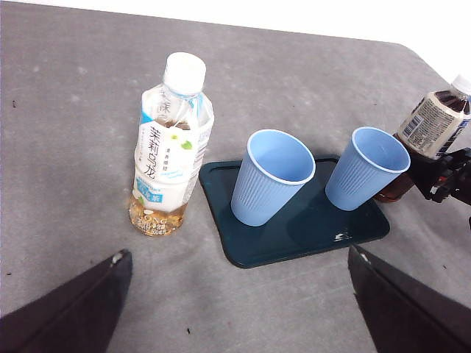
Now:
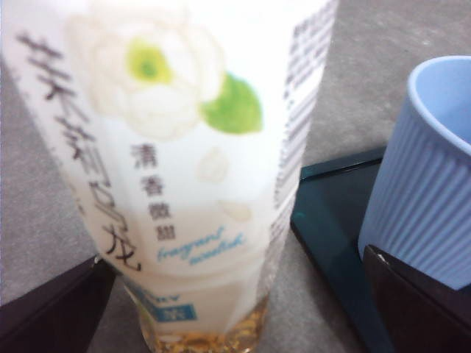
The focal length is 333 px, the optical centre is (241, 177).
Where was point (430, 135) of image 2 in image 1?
[248, 157]
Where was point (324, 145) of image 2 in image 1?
[230, 153]
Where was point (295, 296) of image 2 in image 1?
[198, 216]
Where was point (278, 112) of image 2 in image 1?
[195, 146]
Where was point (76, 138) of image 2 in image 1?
[153, 144]
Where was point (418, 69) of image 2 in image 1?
[253, 134]
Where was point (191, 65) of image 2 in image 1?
[181, 137]
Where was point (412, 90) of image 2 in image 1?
[248, 141]
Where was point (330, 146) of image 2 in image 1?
[233, 154]
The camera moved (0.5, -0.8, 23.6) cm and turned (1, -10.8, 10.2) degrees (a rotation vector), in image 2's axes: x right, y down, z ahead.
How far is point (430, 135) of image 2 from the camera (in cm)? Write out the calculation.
In image 1: (248, 157)
Lens distortion: small
Without the rotation = (248, 157) rotated by (-1, 10.8, -10.2) degrees = (308, 156)
Shift in x = 308 - 430 = -122 px
Pixels from centre = 308 - 241 = 67 px
Depth = (focal length × move right - pixels from centre × move ahead) / shift = (333 × 0.5 - 67 × 23.6) / (-122) = (166.5 - 1581.2) / (-122) = -1414.7 / (-122) = 11.6 cm
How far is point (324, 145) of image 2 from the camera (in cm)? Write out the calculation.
In image 1: (230, 153)
Lens distortion: small
Without the rotation = (230, 153) rotated by (-1, 10.8, -10.2) degrees = (289, 155)
Shift in x = 289 - 324 = -35 px
Pixels from centre = 289 - 241 = 48 px
Depth = (focal length × move right - pixels from centre × move ahead) / shift = (333 × 0.5 - 48 × 23.6) / (-35) = (166.5 - 1132.8) / (-35) = -966.3 / (-35) = 27.6 cm
